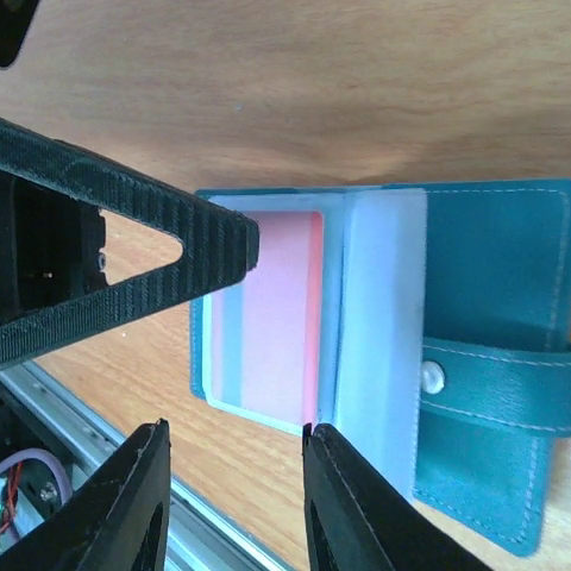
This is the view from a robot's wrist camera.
Operator: Is the card holder at 504,240 positioned to the left or right of the gripper in this frame?
Robot: Right.
Operator: In the picture from the camera on the wrist, what's the up/down difference between the card holder at 504,240 and the gripper's direction line? No need to be exact.
Robot: Up: 27mm.
Operator: How far is it, along the gripper's heading, from the fingertips to the card holder at 504,240? No need to be exact.
Robot: About 49mm.
